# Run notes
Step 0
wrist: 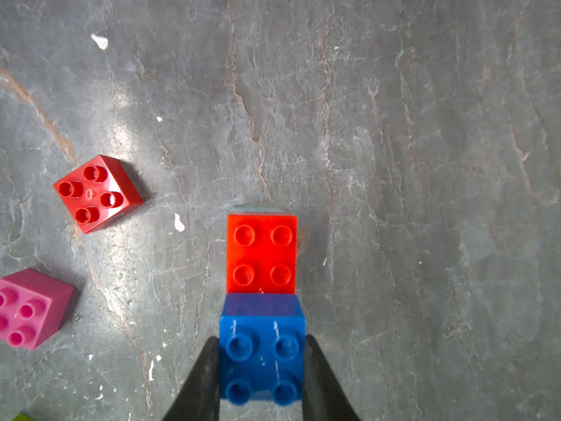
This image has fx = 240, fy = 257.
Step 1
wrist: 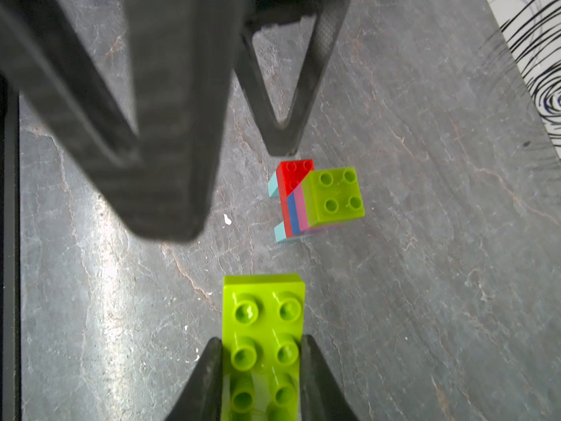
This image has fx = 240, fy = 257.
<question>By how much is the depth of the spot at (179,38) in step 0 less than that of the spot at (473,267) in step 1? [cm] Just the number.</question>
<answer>17.0</answer>
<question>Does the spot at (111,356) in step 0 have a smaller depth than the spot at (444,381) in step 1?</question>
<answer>Yes</answer>
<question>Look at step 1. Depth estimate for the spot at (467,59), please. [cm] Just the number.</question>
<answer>39.9</answer>
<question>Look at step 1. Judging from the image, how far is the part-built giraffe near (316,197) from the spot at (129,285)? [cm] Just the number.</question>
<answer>19.0</answer>
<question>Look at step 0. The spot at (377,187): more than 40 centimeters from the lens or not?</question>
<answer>No</answer>
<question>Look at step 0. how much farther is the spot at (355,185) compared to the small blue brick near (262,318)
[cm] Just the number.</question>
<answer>8.4</answer>
